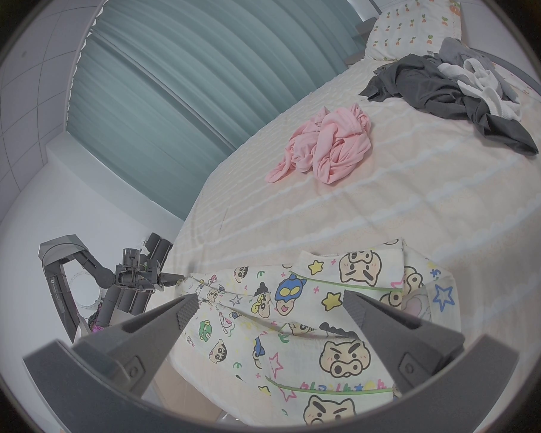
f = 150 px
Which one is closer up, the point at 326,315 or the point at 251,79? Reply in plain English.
Looks like the point at 326,315.
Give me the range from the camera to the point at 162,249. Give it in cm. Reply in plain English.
That's 196.8 centimetres.
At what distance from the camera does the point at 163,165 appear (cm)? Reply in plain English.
Estimated at 162.0 centimetres.
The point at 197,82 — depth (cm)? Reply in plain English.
Close to 101.9 centimetres.
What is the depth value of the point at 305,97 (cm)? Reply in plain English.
Around 89.0 centimetres.
